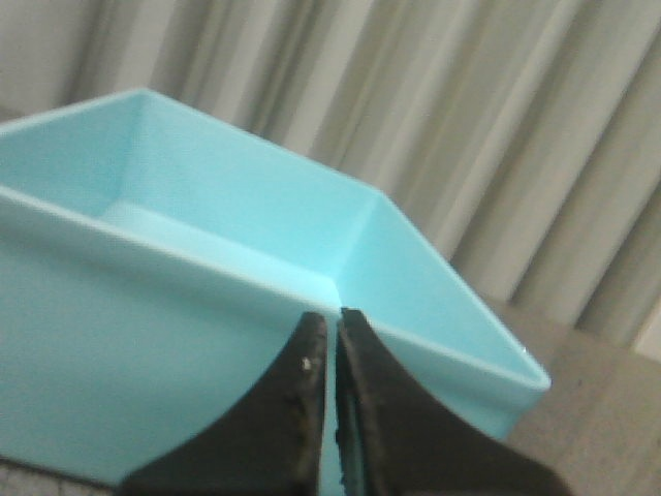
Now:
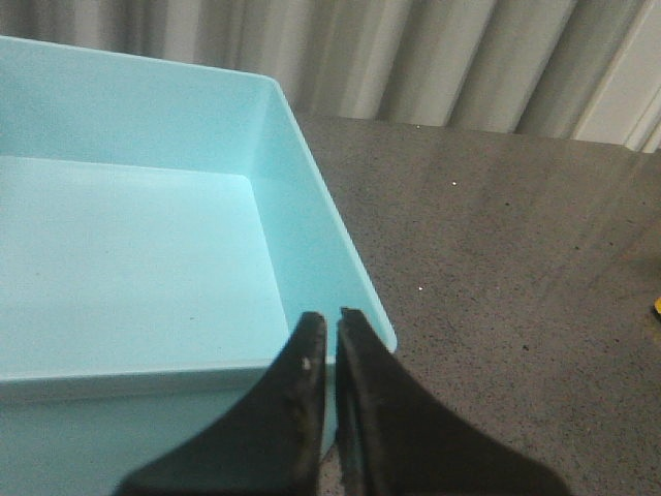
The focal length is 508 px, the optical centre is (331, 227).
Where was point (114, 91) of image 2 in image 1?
[244, 170]
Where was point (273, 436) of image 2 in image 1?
on the gripper
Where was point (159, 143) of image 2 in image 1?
[264, 226]
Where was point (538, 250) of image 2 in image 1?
[618, 431]
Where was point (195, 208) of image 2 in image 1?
[284, 289]
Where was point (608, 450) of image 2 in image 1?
out of view
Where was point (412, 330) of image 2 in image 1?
hidden
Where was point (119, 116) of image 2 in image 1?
[239, 193]
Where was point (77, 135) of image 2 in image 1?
[197, 202]
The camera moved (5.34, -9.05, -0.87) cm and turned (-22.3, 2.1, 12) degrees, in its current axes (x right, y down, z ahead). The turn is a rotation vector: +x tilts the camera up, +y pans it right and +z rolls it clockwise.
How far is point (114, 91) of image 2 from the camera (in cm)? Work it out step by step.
Match in image 1: (244, 170)
Lens distortion: small
Without the rotation = (244, 170) rotated by (22.3, -2.1, -12) degrees = (179, -25)
Parallax in y = -25 − 91 = -116 px
Pixels from centre = -25 − 227 = -252 px
Depth = (focal length × move down − pixels from centre × move ahead) / parallax = (508 × (-9.05) − (-252) × (-0.87)) / (-116) = (-4597.4 − 219.24) / (-116) = -4816.64 / (-116) = 41.5 cm
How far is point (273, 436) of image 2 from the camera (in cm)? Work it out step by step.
Match in image 1: it moves with the camera, so can't triangulate
Depth by eye ≈ 6.3 cm
